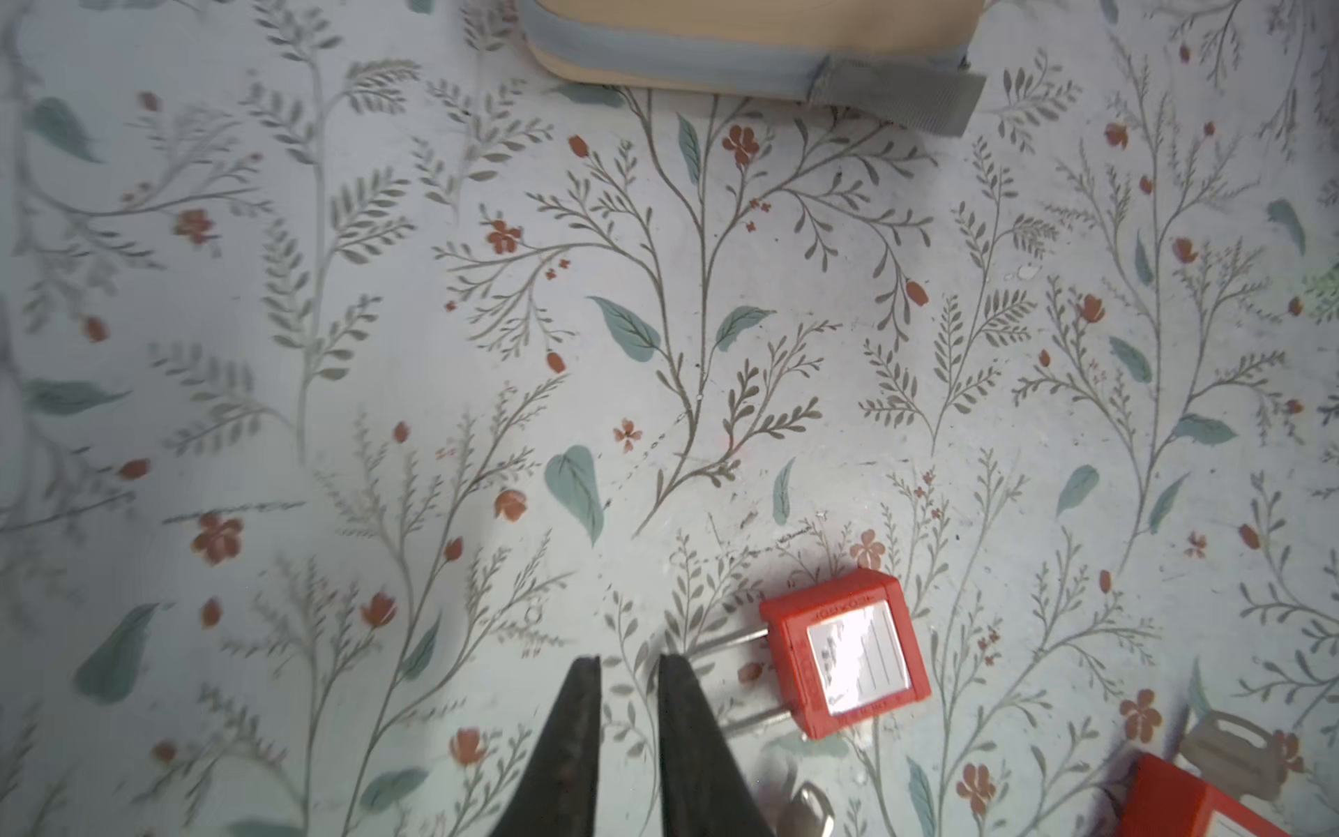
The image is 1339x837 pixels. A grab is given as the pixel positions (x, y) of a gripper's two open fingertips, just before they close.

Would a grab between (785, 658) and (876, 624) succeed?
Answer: No

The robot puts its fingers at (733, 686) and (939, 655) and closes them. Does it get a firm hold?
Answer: Yes

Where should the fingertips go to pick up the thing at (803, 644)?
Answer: [[743, 672], [914, 611]]

